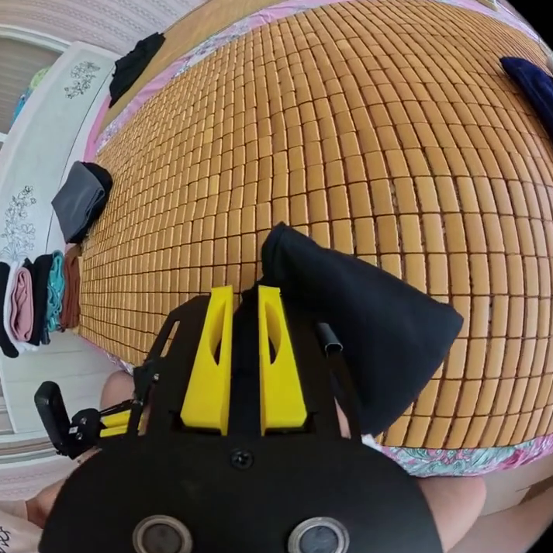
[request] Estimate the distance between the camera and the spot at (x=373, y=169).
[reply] 0.242 meters.
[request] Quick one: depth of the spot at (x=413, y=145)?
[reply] 0.222 meters.
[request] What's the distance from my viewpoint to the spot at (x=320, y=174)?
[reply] 0.273 meters from the camera.
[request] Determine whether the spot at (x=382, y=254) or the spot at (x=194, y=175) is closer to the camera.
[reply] Looks like the spot at (x=382, y=254).
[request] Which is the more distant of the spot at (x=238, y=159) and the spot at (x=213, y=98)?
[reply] The spot at (x=213, y=98).
